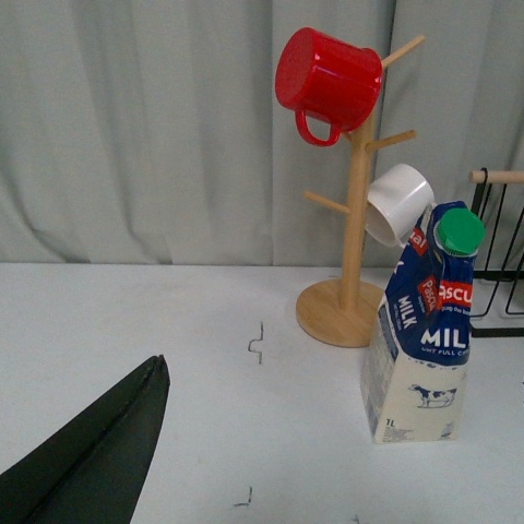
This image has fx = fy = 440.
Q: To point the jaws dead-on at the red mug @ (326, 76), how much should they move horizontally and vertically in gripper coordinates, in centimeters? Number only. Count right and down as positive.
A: [1.4, -2.9]
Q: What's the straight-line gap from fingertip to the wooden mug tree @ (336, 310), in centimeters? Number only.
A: 41.6
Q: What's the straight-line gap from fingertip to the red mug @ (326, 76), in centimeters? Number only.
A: 29.7
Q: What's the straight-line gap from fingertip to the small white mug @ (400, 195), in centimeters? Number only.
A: 37.5
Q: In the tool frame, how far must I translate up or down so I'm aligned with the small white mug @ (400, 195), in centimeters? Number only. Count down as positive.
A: 9.1
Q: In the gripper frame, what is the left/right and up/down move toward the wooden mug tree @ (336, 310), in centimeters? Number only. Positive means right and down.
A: [3.6, 23.1]
